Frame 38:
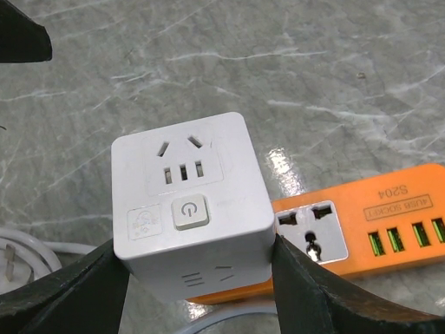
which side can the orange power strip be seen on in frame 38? right
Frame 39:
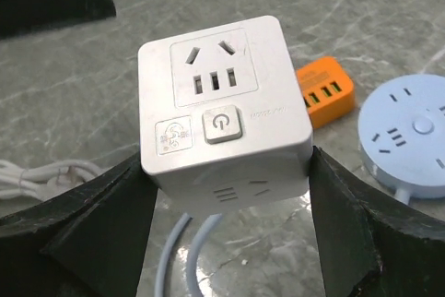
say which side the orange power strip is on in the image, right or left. right
